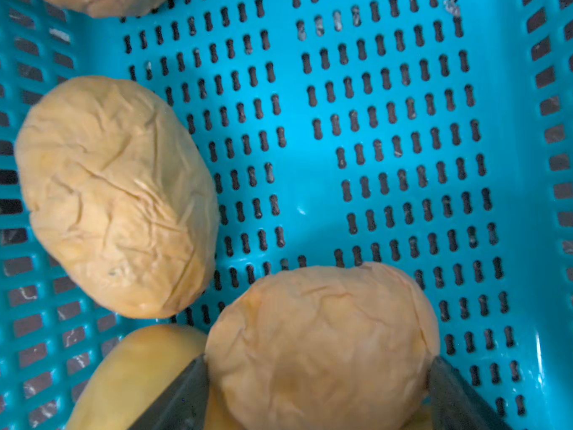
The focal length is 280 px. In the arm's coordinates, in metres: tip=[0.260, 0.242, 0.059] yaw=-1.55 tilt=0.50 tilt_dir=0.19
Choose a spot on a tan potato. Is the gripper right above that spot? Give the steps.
Tan potato: at (312, 325)
Spot straight below the gripper: (318, 372)
Gap right in the picture ≈ -0.002 m
Gap up in the picture ≈ 0.017 m
Picture right, in the arm's axes = (cos(yaw), sin(yaw)) = (cos(-1.55), sin(-1.55)) = (0.021, -1.000)
Picture up, in the arm's axes = (-sin(yaw), cos(yaw)) = (1.000, 0.021)
Move = gap right × picture right + gap up × picture up = -0.002 × (0.021, -1.000) + 0.017 × (1.000, 0.021) = (0.017, 0.002) m
New position = tip + move = (0.260, 0.242) + (0.017, 0.002) = (0.277, 0.244) m
Length of the move = √(0.017² + 0.002²) = 0.017 m
Lined up (within 0.02 m)? 0.017 < 0.02, so yes
